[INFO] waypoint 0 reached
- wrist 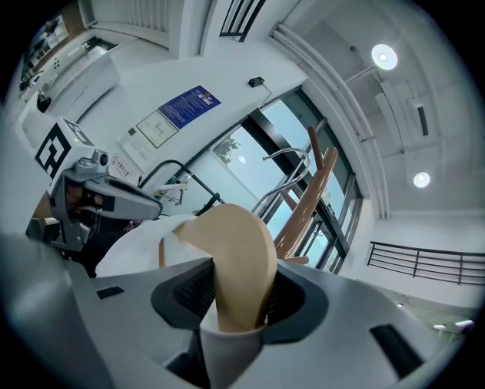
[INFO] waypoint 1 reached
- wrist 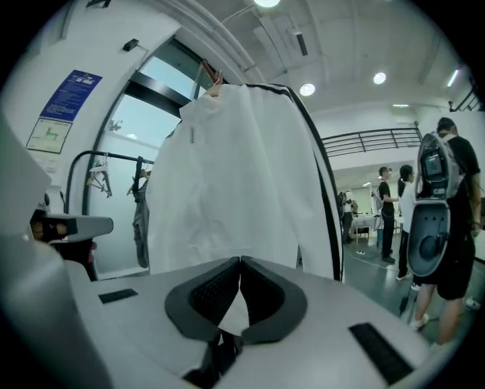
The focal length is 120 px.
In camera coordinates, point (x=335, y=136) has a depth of 129.6 inches.
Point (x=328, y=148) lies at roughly 134.7 inches from the camera.
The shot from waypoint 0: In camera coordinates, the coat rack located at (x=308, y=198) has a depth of 7.8 inches.
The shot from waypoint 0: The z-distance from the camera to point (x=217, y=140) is 44.2 inches.
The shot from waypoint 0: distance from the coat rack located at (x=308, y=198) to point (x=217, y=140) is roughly 44.9 inches
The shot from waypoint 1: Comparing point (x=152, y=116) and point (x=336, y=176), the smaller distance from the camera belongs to point (x=152, y=116).
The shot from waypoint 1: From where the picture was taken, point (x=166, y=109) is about 45.0 inches away.
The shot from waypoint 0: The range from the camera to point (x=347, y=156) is 97.5 inches.
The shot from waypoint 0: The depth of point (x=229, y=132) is 46.4 inches.
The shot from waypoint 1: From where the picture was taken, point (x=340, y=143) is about 125.5 inches away.
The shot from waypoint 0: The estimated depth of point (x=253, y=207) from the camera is 52.3 inches.
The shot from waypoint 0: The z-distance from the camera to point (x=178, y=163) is 28.5 inches.
